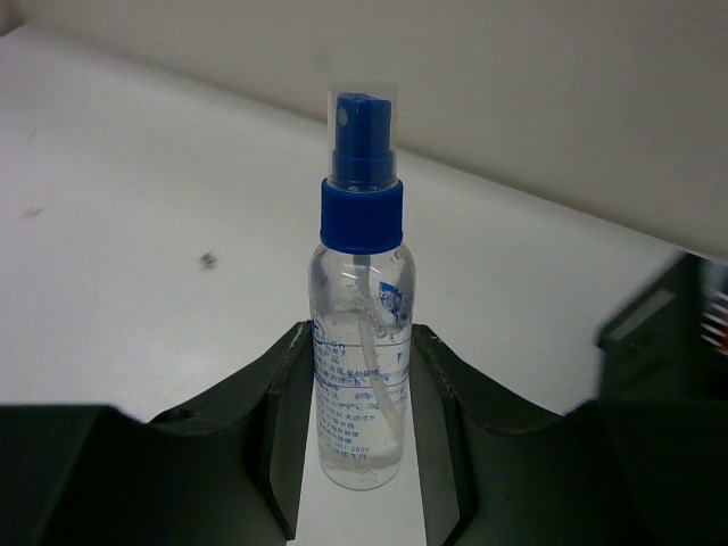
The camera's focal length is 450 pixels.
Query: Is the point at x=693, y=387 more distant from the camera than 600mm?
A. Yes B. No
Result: B.
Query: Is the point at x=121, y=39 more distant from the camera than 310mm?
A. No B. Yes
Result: B.
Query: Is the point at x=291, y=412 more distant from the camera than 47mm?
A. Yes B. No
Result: A.
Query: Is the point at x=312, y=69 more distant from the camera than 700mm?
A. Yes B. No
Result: B.
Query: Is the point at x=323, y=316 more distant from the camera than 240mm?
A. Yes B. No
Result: B.
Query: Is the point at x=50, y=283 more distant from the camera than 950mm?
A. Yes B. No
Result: B.
